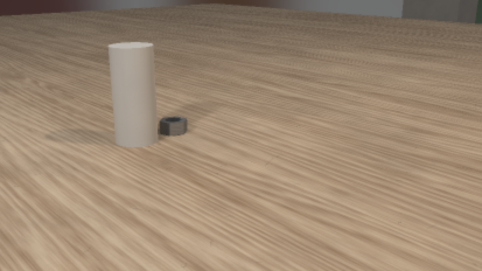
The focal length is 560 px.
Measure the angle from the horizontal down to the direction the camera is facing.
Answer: 17°
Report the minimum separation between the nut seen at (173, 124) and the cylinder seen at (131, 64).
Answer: 0.7 cm
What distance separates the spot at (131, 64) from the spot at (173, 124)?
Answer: 5.2 cm
